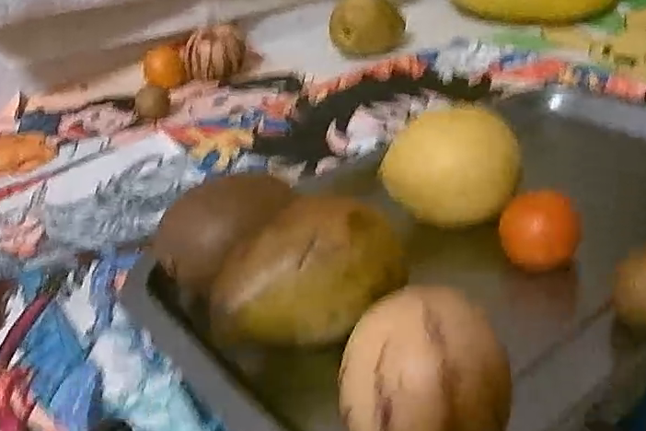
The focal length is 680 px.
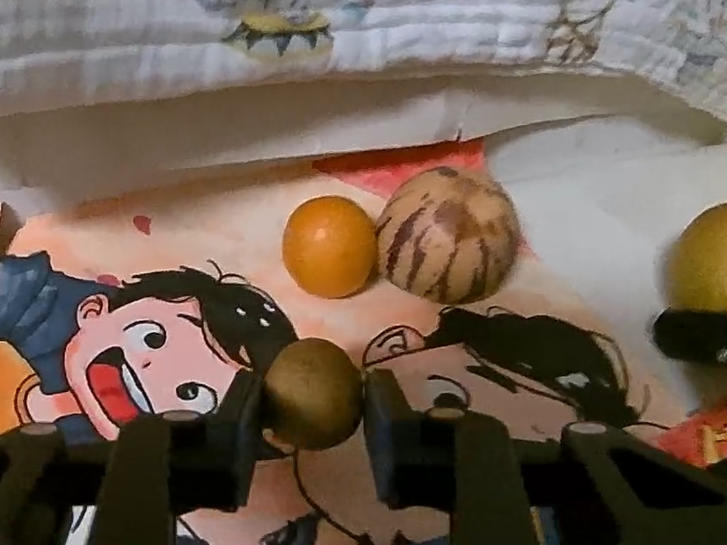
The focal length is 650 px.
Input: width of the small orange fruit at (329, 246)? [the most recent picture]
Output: Approximately 3.3 cm
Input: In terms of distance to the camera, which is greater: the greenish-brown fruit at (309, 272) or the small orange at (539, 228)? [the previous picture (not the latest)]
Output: The small orange
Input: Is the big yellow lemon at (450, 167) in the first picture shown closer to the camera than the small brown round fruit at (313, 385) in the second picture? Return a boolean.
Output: False
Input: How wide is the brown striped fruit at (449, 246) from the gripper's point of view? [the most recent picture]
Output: Approximately 5.2 cm
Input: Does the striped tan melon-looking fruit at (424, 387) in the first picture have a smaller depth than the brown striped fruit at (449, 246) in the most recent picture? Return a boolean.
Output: True
